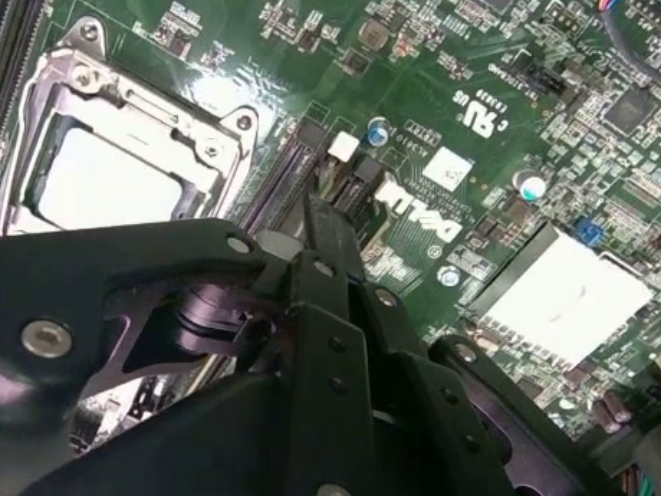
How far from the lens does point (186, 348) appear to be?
0.357 feet

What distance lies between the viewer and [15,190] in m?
0.196

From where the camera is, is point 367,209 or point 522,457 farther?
point 367,209

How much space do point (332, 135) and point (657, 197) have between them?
0.114 meters

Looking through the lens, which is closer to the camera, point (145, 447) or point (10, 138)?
point (145, 447)

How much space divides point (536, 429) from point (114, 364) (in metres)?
0.079

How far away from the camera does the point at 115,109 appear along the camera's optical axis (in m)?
0.181

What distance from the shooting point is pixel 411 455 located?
9.0cm

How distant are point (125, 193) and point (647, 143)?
174 millimetres

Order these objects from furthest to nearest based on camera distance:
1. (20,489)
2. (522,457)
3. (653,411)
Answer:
(653,411) > (522,457) > (20,489)

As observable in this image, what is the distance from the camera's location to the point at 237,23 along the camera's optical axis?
0.571 ft

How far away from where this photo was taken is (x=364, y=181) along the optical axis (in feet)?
0.594

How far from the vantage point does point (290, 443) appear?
0.231 ft

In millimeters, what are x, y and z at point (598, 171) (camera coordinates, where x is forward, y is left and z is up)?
(198, -89, 25)

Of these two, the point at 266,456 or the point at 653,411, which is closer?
the point at 266,456

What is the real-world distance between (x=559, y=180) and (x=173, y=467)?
6.74 inches

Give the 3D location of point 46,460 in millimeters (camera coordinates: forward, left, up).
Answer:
(65, 34, -26)

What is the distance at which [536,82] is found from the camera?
0.183m

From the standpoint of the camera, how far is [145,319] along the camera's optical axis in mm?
101

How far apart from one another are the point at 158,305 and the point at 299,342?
0.112 ft

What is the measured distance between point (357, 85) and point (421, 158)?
1.31 inches

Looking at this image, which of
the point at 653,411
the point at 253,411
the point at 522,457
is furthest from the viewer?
the point at 653,411

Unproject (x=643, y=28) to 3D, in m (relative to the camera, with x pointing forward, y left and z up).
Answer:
(0.177, -0.092, 0.065)
